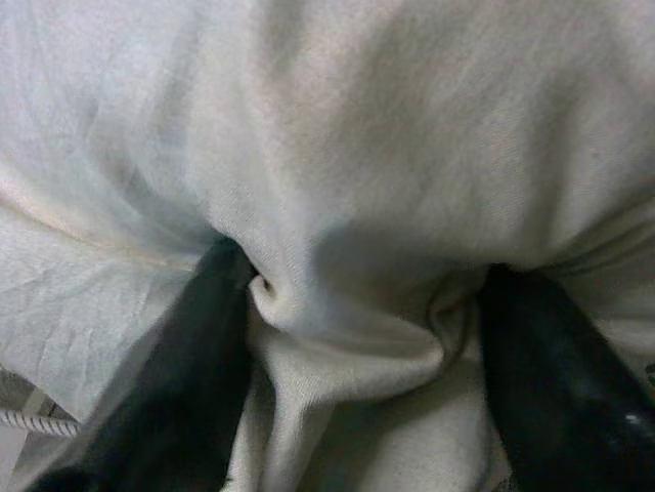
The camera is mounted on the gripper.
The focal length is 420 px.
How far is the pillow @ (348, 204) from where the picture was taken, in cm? 5.5 centimeters
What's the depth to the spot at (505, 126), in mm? 54 millimeters
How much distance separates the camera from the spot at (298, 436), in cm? 7.3 centimeters
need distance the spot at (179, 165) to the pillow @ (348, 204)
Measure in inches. 1.2 inches
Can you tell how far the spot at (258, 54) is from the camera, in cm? 5.4 centimeters
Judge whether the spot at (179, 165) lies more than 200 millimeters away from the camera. nope
